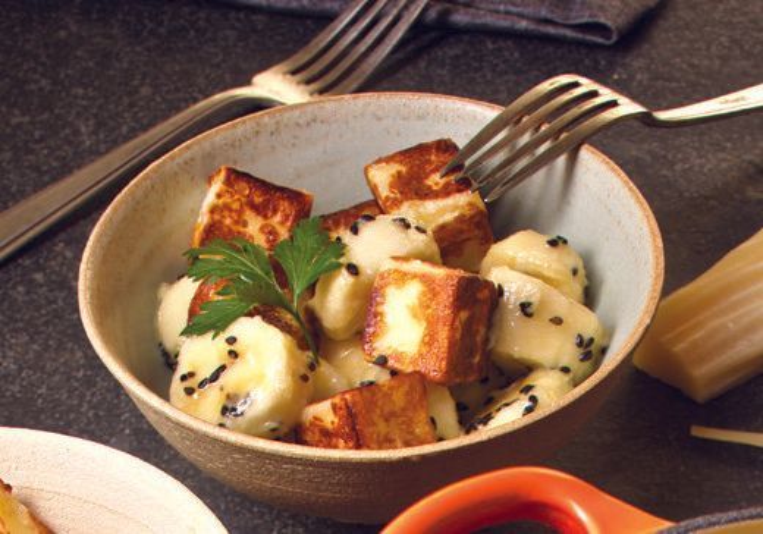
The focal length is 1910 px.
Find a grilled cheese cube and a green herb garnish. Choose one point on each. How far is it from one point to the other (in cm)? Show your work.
Grilled cheese cube: pixel (370, 417), depth: about 45.3 cm
Green herb garnish: pixel (261, 276), depth: about 48.5 cm
Offset across the image: about 4.3 cm
Depth offset = 48.5 - 45.3 = 3.2 cm
Distance = sqrt(offset across the image^2 + depth offset^2) = sqrt(4.3^2 + 3.2^2) = 5.4 cm
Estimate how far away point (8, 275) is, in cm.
59.8
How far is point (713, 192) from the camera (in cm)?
60.5
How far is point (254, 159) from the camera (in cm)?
54.6
